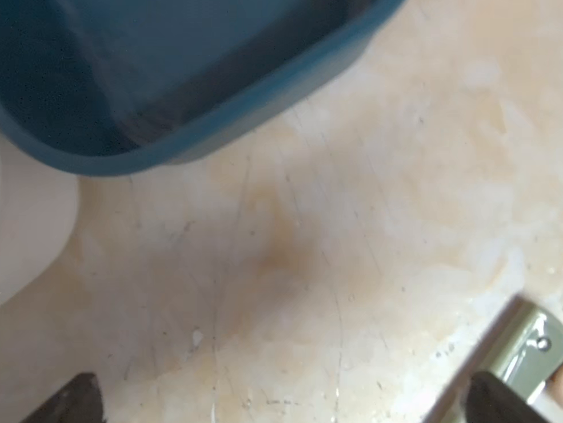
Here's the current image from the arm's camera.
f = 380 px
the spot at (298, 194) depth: 179 mm
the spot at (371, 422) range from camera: 174 mm
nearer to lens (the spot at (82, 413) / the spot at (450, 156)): The spot at (82, 413)
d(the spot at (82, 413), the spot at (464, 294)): 147 mm
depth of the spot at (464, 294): 171 mm
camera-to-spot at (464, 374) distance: 170 mm
